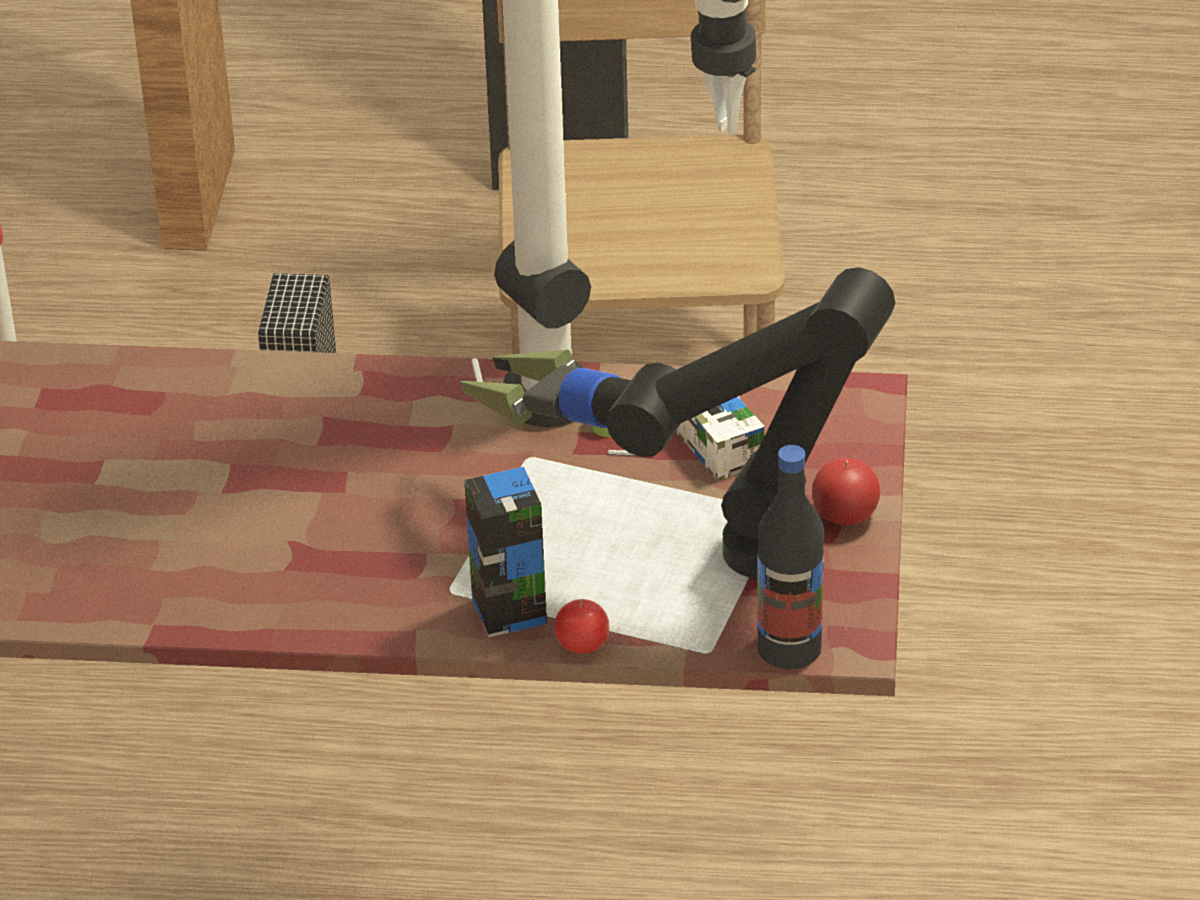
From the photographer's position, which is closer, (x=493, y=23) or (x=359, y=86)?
(x=493, y=23)

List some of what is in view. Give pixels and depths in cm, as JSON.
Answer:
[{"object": "box", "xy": [506, 551], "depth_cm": 426.4}]

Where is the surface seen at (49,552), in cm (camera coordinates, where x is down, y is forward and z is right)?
(12.6, 447.9, -67.6)

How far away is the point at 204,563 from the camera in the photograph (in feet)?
14.621

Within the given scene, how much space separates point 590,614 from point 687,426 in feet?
1.282

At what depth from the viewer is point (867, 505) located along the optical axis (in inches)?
174.79

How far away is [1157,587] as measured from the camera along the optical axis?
5730 millimetres

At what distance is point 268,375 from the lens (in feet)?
15.525

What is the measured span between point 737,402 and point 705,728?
1.064 meters

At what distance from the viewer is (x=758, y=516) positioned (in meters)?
4.348

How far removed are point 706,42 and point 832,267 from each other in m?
1.920

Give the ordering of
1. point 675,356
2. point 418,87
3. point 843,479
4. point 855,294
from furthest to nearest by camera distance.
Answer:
point 418,87
point 675,356
point 843,479
point 855,294

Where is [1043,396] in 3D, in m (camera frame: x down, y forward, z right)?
(-0.089, 6.095, 0.741)

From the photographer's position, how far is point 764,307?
18.416ft

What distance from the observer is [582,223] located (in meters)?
5.727

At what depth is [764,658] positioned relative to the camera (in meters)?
4.298

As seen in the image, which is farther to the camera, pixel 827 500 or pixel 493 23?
pixel 493 23

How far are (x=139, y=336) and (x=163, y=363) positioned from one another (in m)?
1.541
